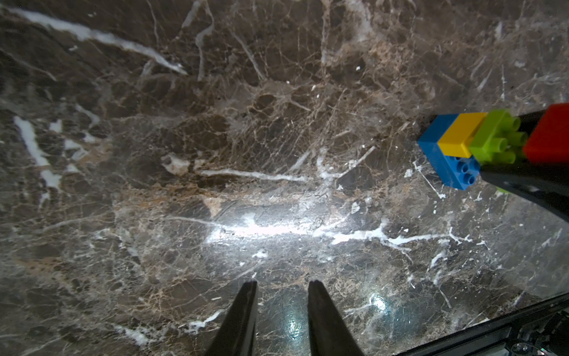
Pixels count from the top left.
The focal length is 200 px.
Prompt: How far away is the yellow brick @ (x=455, y=141) from the hand's fingertips? No need to be exact. Answer in a sentence.
Response: It's 17 cm.

Prompt: How close are the fingertips to the blue brick @ (x=457, y=171), distance-wise? No need to be exact. Answer in a sentence.
Response: That's about 19 cm.

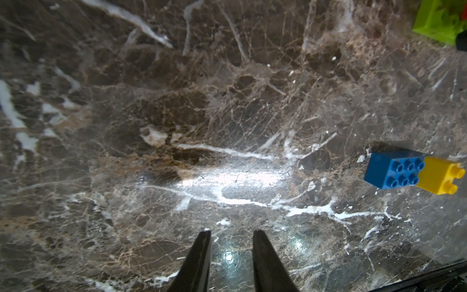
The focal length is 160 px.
Prompt: How far away is the blue brick from the hand's fingertips? No need to be exact. Answer in a sentence.
Response: It's 18 cm.

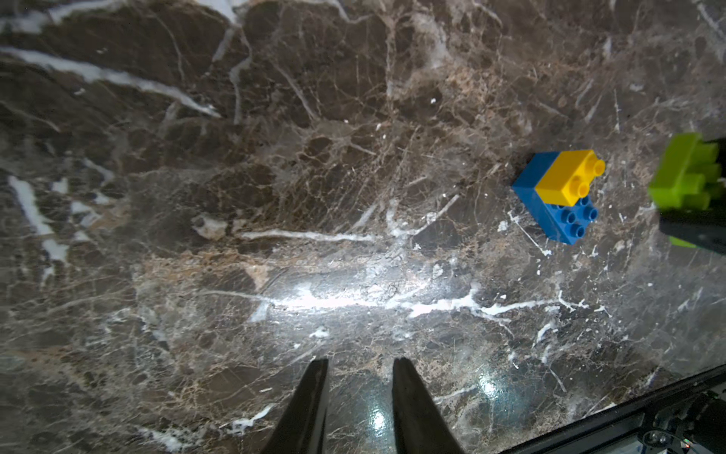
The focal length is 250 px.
Prompt: How far away is the yellow brick from the hand's fingertips? No need to be exact. Answer in a sentence.
Response: It's 16 cm.

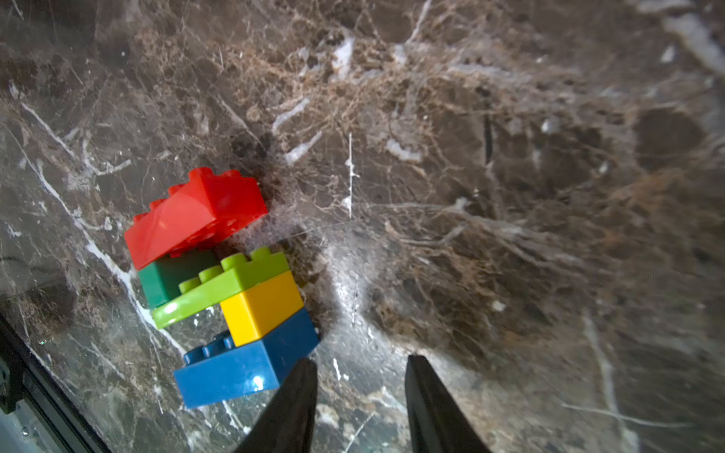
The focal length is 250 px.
Prompt: How far away is the lime-green brick @ (x=217, y=282) from the hand's fingertips? No need to be exact. Answer in a sentence.
Response: It's 7 cm.

